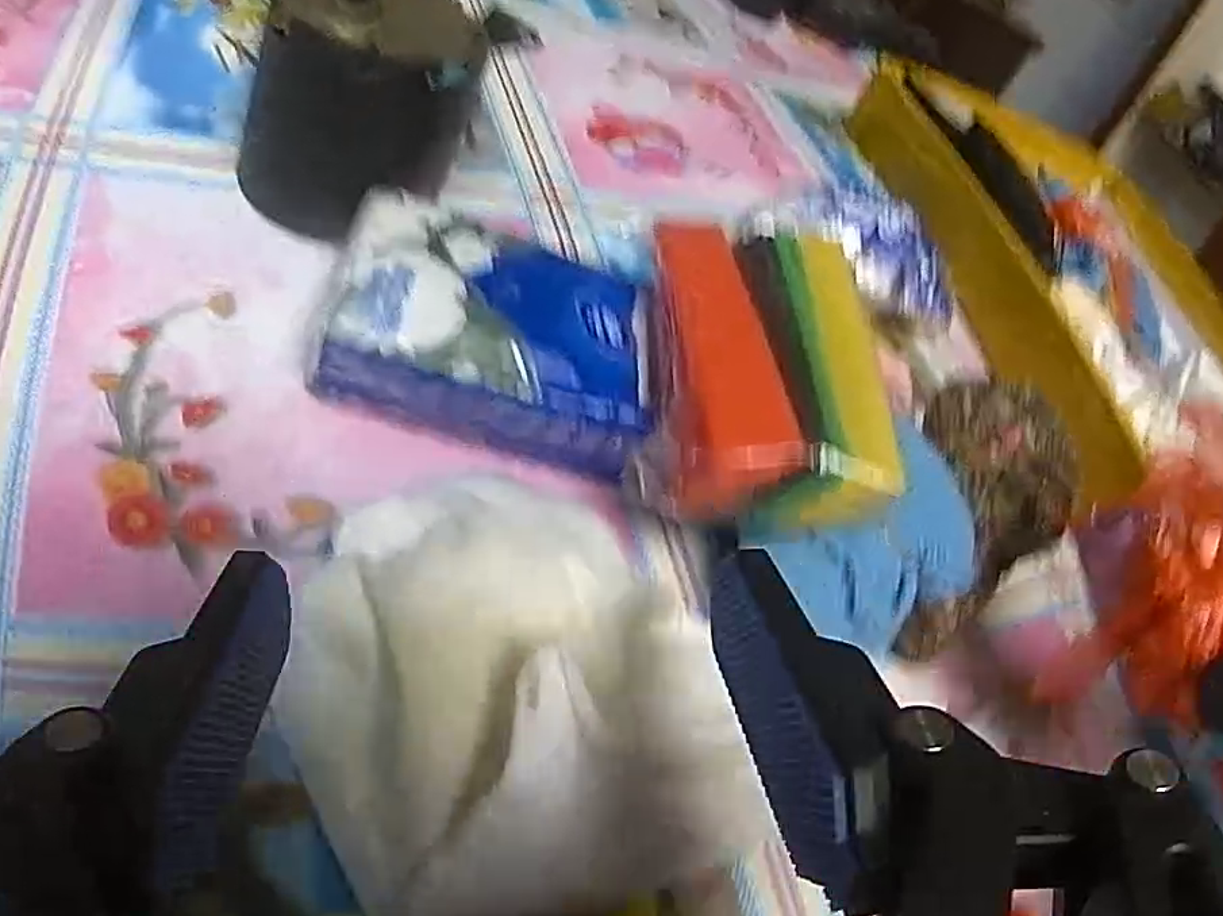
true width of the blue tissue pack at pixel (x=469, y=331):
0.047 m
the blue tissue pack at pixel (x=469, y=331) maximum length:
0.067 m
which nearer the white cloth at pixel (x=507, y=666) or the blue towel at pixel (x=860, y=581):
the white cloth
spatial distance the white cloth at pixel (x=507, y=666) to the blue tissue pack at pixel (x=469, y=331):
0.066 m
